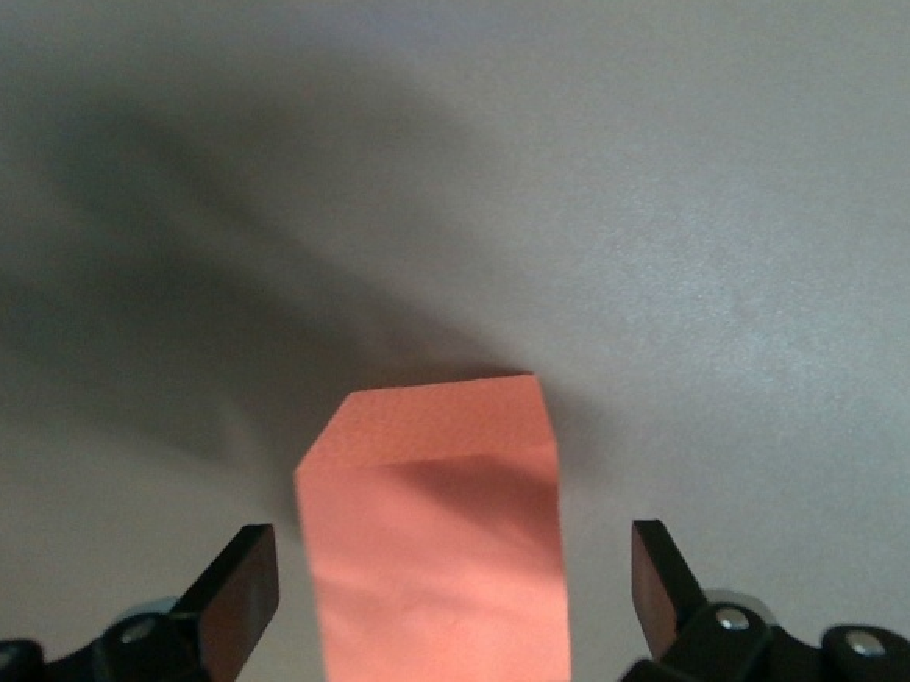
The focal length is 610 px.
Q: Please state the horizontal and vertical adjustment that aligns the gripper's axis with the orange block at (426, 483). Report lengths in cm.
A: 0.5 cm left and 2.4 cm up
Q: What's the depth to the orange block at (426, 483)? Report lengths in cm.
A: 13.5 cm
